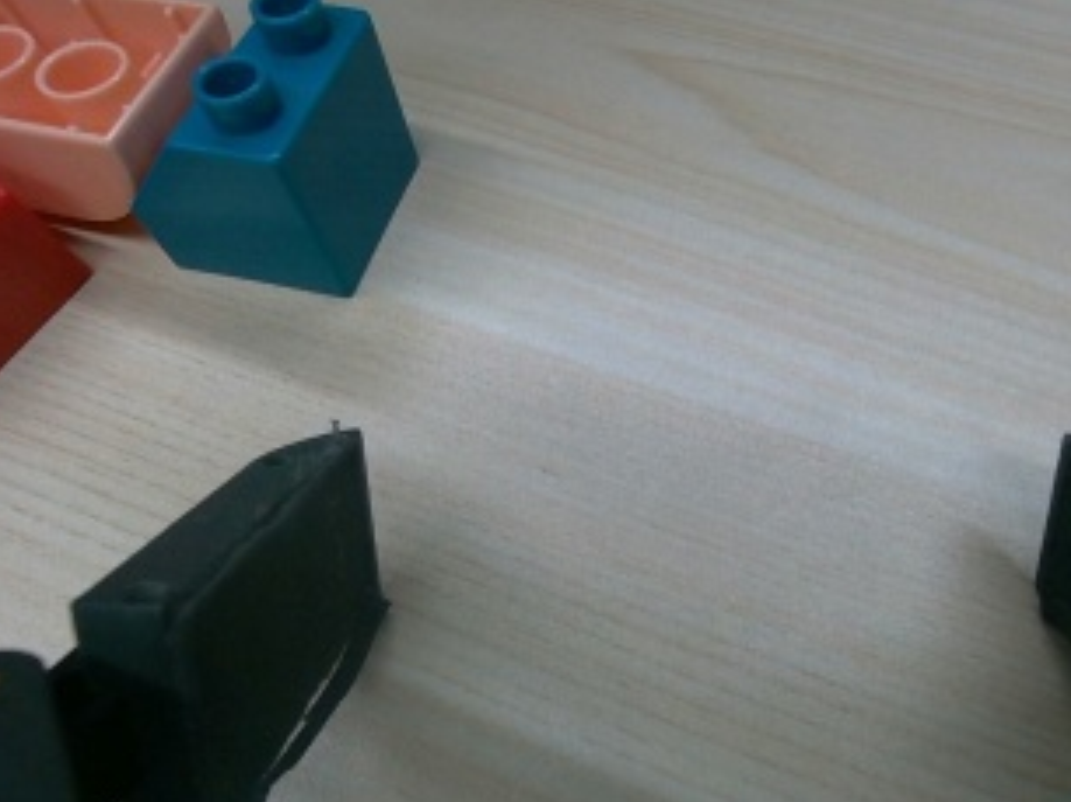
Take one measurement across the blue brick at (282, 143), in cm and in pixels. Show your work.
Physical span ≈ 3.5 cm
Edge pixels: (198, 101), (398, 201)
Apparent span = sqrt((398 - 198)^2 + (201 - 101)^2) = 224 px
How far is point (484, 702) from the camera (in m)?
0.09
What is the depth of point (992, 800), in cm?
8.7
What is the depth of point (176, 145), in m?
0.10
